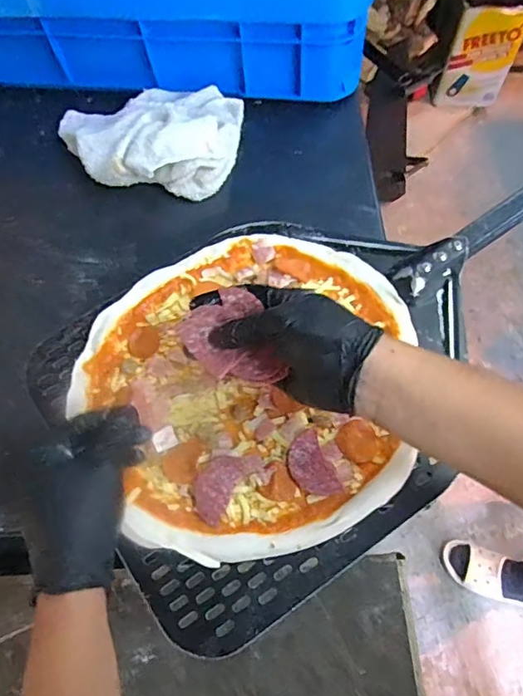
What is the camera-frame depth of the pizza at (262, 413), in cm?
48.7
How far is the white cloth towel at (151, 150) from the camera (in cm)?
59.9
